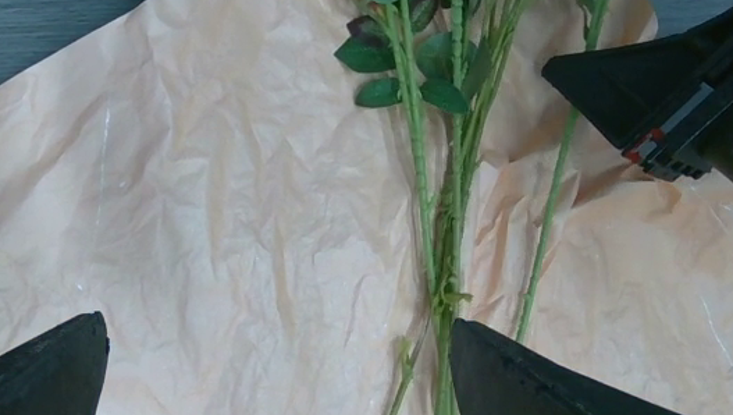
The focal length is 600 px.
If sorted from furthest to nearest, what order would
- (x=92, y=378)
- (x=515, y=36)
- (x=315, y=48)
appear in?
(x=515, y=36) > (x=315, y=48) > (x=92, y=378)

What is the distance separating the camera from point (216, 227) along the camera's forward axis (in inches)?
12.14

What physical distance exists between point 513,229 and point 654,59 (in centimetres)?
12.1

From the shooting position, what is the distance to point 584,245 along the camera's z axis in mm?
437

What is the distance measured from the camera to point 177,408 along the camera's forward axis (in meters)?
0.302

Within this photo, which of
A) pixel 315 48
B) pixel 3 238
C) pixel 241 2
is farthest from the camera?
pixel 315 48

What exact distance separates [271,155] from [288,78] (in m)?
0.044

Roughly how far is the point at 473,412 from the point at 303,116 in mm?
240

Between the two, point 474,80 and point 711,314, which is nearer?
point 474,80

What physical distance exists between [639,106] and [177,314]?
0.276m

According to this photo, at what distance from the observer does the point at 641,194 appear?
428mm

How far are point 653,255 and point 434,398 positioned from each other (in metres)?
0.200

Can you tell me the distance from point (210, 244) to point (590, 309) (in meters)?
0.280

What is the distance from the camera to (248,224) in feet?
1.049

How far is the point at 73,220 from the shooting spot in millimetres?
274

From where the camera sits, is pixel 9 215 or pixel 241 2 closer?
pixel 9 215

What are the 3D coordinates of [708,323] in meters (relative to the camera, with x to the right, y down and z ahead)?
(0.252, 0.088, 0.477)

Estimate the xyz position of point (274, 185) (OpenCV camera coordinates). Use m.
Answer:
(-0.052, -0.012, 0.330)

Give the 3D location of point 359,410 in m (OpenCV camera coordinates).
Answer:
(-0.005, 0.123, 0.358)

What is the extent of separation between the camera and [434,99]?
35.9cm

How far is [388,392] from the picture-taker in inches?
14.47

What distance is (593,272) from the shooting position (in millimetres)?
443
